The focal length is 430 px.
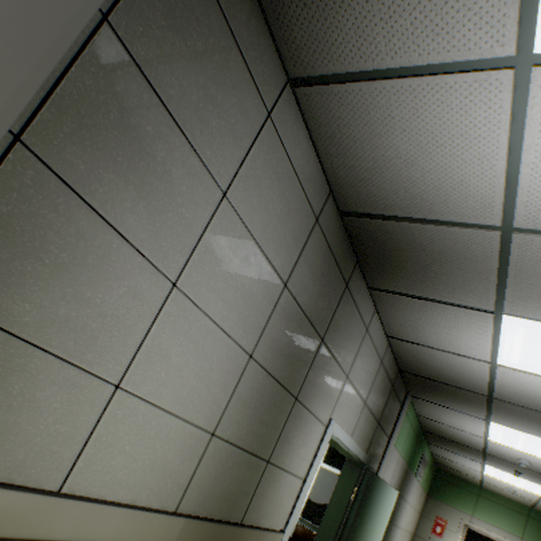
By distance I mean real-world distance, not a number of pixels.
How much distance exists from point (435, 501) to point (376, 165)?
10.5 m

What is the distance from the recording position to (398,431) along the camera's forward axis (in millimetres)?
5946

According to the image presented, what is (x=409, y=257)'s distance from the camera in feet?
10.3

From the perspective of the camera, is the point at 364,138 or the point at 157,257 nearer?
the point at 157,257

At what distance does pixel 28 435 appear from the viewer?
4.38 feet

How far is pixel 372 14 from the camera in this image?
183 cm

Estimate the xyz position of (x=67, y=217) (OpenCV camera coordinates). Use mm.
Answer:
(-661, -165, 1363)

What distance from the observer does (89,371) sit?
4.95 ft

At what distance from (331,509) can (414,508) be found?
5540 millimetres

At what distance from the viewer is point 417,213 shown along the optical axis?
2.70 m

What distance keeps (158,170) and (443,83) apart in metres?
1.23

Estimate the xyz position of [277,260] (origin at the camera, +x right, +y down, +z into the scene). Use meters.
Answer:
(0.03, -0.04, 2.50)

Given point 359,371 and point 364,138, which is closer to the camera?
point 364,138

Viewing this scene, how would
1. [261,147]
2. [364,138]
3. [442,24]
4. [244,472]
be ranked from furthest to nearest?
[244,472] → [364,138] → [261,147] → [442,24]

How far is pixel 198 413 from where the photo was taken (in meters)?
2.11

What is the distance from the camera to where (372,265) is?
3.44 m

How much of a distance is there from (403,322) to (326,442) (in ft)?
4.34

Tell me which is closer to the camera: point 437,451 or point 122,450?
point 122,450

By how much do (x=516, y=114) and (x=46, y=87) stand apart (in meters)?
1.79

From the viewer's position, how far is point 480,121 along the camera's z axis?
203 centimetres

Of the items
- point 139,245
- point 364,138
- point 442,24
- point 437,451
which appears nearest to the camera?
point 139,245

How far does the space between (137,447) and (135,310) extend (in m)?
0.64

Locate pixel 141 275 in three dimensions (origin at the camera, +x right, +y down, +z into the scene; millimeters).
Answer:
(-514, 26, 1658)
